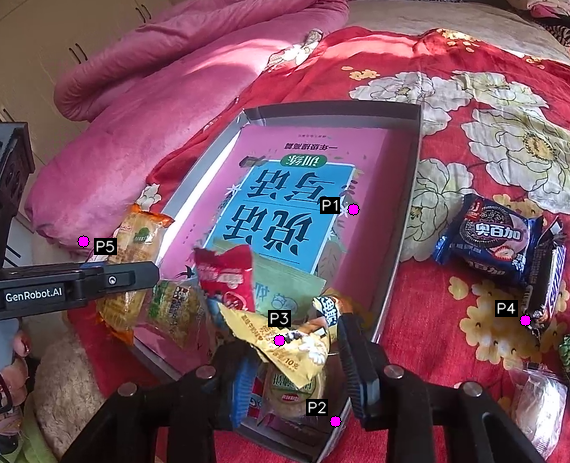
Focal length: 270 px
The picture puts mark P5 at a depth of 32.6cm.
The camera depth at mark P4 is 10.0cm.
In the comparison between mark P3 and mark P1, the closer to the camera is mark P3.
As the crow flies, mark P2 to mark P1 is 15.5cm.
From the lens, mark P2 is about 10.3cm away.
